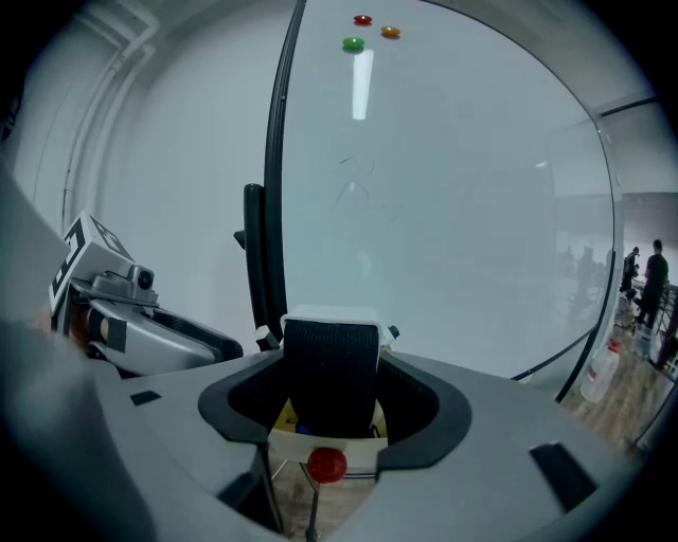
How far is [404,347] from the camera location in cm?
17.7

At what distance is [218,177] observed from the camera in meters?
0.16

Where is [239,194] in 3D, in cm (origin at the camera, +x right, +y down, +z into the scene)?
(-11.5, -9.0, 16.0)

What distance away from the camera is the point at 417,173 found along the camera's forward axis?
0.460 feet

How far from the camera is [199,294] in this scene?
193 millimetres

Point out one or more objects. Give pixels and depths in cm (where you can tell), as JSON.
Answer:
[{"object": "pale whiteboard box", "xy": [355, 453]}, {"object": "eraser", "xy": [332, 355], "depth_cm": 8.5}, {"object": "red magnet", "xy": [327, 465]}]

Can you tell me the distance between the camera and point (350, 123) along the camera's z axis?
0.440 ft

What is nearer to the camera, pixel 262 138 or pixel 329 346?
pixel 329 346

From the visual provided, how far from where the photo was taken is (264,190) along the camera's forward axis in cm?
15.0

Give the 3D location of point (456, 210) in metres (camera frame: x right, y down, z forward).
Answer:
(0.129, -0.066, 0.144)

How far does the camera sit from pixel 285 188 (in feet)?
0.50

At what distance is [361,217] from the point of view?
0.15 meters

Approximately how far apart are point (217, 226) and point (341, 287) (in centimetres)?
17.2

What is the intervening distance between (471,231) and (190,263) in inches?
14.59

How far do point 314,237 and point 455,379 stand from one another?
0.510 feet

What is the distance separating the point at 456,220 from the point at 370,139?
0.413ft

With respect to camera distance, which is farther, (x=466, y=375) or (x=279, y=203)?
(x=279, y=203)
